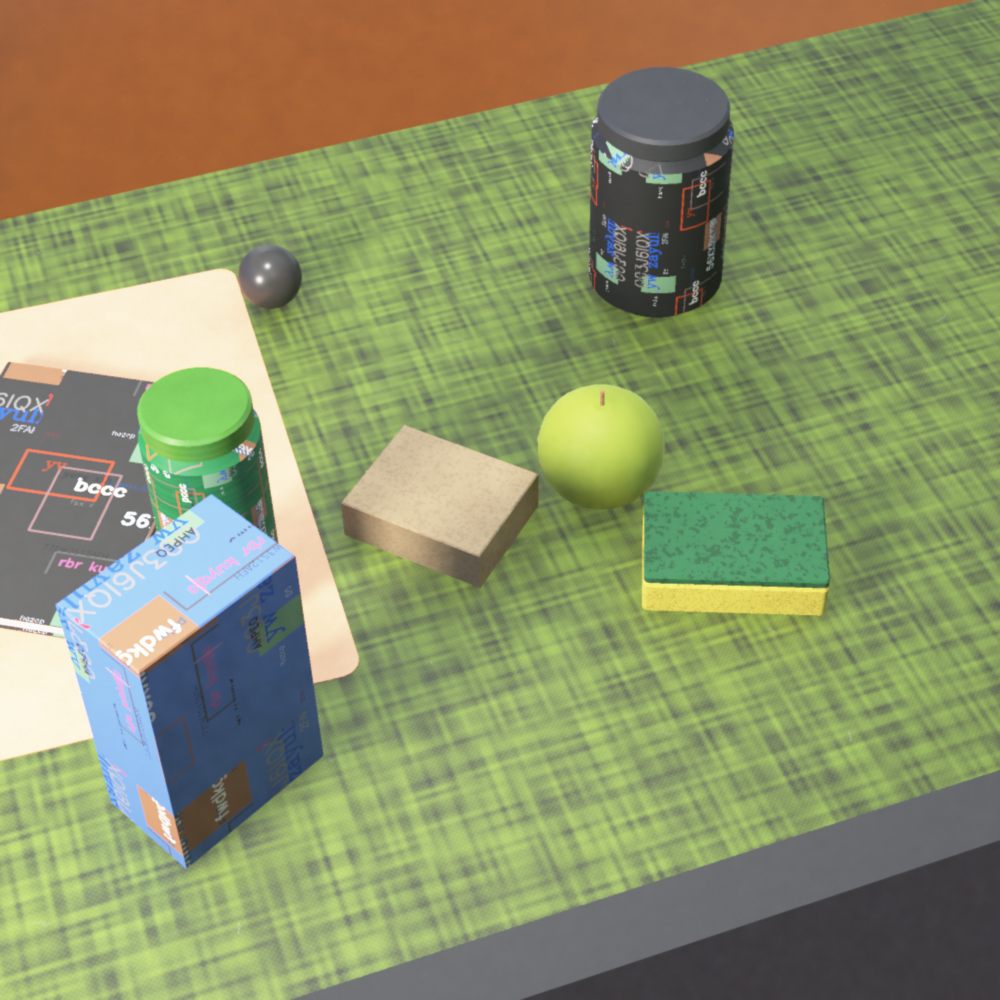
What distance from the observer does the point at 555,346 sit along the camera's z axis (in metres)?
1.201

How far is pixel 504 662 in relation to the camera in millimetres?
1031

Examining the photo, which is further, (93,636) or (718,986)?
(93,636)

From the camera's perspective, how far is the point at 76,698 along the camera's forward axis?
101.9cm

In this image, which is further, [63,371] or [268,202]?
[268,202]

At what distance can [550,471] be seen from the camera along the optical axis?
42.48 inches

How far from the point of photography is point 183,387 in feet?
3.161

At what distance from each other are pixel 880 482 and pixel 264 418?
362 millimetres

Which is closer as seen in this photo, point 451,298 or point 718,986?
point 718,986

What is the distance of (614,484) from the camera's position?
3.498 feet

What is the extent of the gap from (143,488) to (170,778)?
25.8cm

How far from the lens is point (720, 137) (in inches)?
44.70

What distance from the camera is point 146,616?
2.809ft

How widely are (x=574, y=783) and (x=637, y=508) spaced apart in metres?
0.192

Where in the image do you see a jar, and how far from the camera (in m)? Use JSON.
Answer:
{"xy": [659, 191], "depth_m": 1.139}

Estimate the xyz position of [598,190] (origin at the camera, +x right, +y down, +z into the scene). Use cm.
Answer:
(5.9, -18.5, 116.9)

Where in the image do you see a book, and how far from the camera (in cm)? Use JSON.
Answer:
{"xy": [65, 487], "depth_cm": 111.1}

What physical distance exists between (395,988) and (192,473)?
0.493 meters

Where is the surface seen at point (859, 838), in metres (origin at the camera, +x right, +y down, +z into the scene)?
(0.096, 0.090, 0.520)
